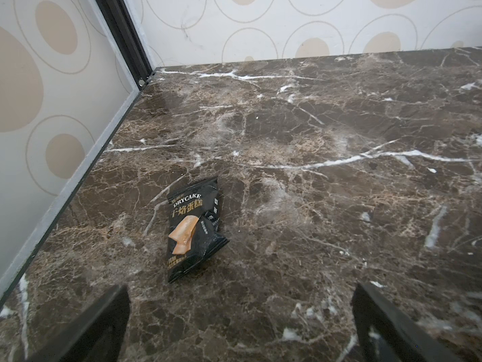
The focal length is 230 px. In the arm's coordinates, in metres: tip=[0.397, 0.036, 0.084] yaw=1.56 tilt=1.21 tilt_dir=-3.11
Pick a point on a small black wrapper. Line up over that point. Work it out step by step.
Small black wrapper: at (194, 241)
Going straight down, the gripper lands at: (254, 331)
Error right in the image ~ -0.041 m
Error up in the image ~ 0.051 m
Image right, in the arm's axes = (cos(yaw), sin(yaw)) = (cos(1.56), sin(1.56)) = (0.011, 1.000)
Image up, in the arm's axes = (-sin(yaw), cos(yaw)) = (-1.000, 0.011)
Move = error right * image right + error up * image up = -0.041 * (0.011, 1.000) + 0.051 * (-1.000, 0.011) = (-0.051, -0.040) m
New position = tip + move = (0.397, 0.036) + (-0.051, -0.040) = (0.346, -0.004) m
Distance to move = sqrt((-0.051)**2 + (-0.040)**2) = 0.065 m
Lined up before the move (within 0.02 m)? 0.065 >= 0.02, so no
